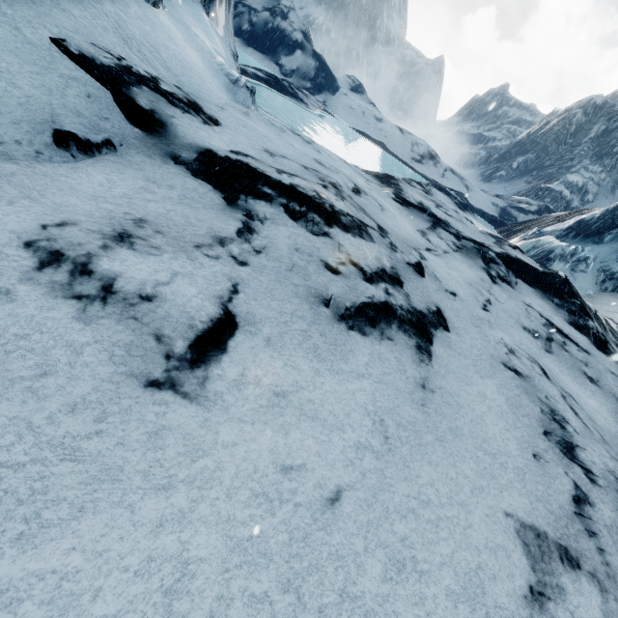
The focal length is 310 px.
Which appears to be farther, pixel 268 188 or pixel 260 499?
pixel 268 188

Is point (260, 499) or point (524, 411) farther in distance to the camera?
point (524, 411)

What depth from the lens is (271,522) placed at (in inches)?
71.6

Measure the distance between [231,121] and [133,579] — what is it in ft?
26.6

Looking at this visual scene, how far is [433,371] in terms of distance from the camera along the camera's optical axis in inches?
160

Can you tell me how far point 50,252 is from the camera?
7.45ft

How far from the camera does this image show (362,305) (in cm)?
398

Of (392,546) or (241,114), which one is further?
(241,114)

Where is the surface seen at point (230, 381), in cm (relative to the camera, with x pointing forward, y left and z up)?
(231, 59, -54)

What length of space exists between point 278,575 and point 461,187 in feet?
148

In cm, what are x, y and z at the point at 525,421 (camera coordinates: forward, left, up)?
(434, -304, -158)

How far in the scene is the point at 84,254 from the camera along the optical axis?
7.86 feet

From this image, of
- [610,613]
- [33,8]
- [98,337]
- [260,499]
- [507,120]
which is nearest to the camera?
[260,499]

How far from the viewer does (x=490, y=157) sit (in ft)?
193

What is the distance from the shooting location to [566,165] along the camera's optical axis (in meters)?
51.2

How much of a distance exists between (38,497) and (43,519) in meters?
0.10

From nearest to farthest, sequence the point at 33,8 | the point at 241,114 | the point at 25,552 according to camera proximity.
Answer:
1. the point at 25,552
2. the point at 33,8
3. the point at 241,114

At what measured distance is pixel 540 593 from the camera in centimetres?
237

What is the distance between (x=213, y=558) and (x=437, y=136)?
8273cm

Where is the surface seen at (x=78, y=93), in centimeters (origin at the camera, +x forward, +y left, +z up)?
(381, 284, 266)

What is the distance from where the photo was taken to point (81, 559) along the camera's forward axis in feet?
4.41

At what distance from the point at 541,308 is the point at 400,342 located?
306 inches

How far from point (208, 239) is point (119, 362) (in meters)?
1.71
